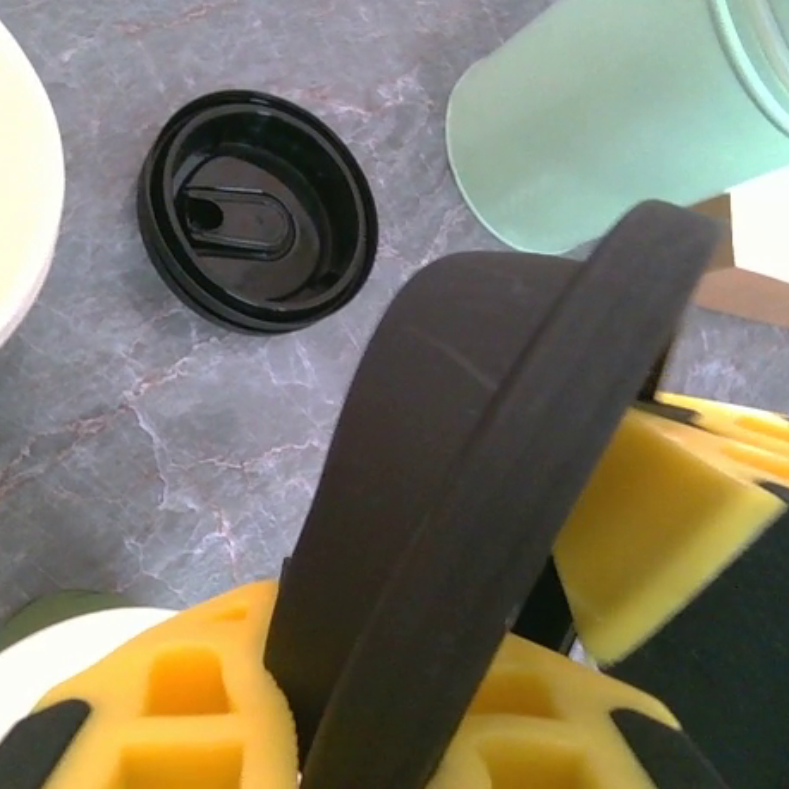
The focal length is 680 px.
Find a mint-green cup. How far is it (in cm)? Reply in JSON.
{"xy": [669, 83], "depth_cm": 22.5}
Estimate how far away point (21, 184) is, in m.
0.13
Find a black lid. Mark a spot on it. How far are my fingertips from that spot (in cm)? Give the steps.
Where the fingertips would meet: pixel (347, 628), depth ~ 9.4 cm
Black lid: pixel (256, 217), depth ~ 25.8 cm
Ahead = object depth - fingertip depth = 25.8 - 9.4 = 16.4 cm
Right of the fingertips ~ -3.3 cm
Down from the fingertips ~ -9.6 cm
Straight-line distance = sqrt(ahead**2 + right**2 + down**2) = sqrt(16.4**2 + (-3.3)**2 + (-9.6)**2) = 19.3 cm
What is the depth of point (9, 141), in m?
0.13
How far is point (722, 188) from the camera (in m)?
0.26
